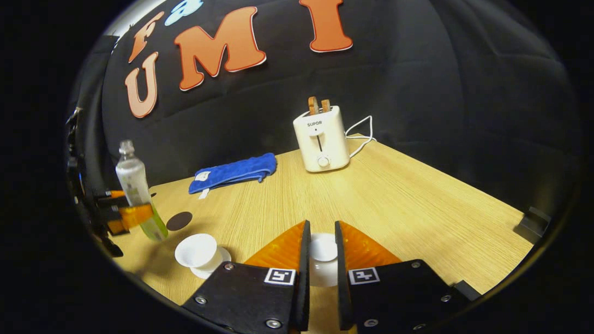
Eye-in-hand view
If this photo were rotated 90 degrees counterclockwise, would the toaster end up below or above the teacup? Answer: above
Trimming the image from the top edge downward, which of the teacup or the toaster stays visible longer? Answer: the teacup
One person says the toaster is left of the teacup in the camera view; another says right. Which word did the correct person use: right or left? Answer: right
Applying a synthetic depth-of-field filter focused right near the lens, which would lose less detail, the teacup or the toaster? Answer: the teacup
